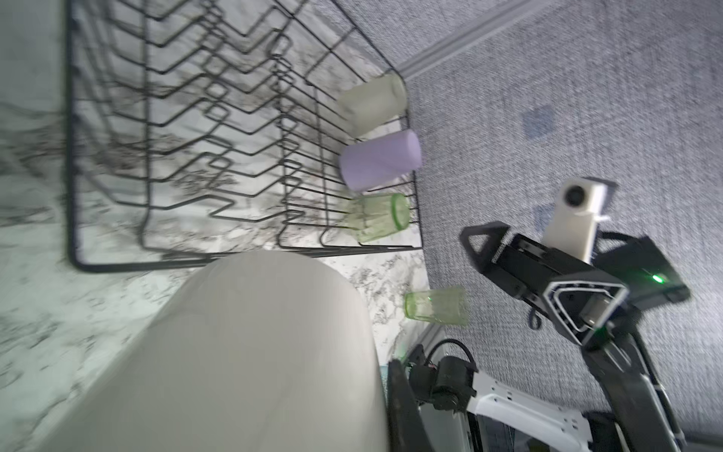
<question>how long is the lavender cup @ [379, 164] actually, not in the image</question>
<answer>roughly 14.4 centimeters</answer>
<question>Estimate the distance from the camera to the green tumbler @ [377, 217].</question>
<answer>roughly 42.8 centimeters</answer>
<question>What is the distance between the lavender cup @ [379, 164] and the pale cup @ [372, 104], measured point to point?</question>
<answer>roughly 10.7 centimeters</answer>
<question>please estimate depth for the lavender cup @ [379, 164]</question>
<answer>roughly 42.6 centimeters</answer>
